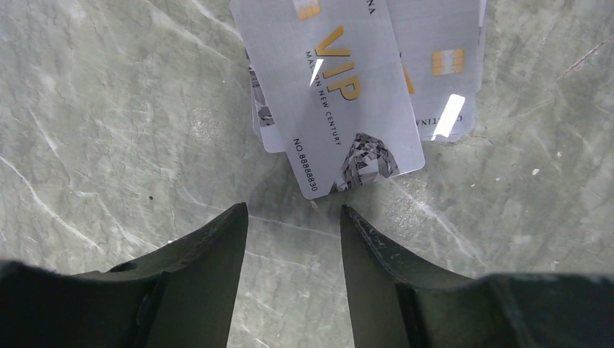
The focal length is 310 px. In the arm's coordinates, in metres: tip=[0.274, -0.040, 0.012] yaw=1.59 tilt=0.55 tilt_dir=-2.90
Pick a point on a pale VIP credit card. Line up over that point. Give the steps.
Pale VIP credit card: at (325, 59)
Spot straight below the gripper: (295, 207)
Offset right in the image ≈ 0.013 m
Offset up in the image ≈ 0.068 m
Image right, in the arm's axes = (cos(yaw), sin(yaw)) = (cos(1.59), sin(1.59)) = (-0.019, 1.000)
Image up, in the arm's axes = (-sin(yaw), cos(yaw)) = (-1.000, -0.019)
Move = offset right * image right + offset up * image up = 0.013 * (-0.019, 1.000) + 0.068 * (-1.000, -0.019) = (-0.068, 0.012) m
New position = tip + move = (0.274, -0.040) + (-0.068, 0.012) = (0.206, -0.028) m
Length of the move = sqrt((-0.068)^2 + 0.012^2) = 0.069 m
Already lined up (within 0.02 m)? 0.069 >= 0.02, so no
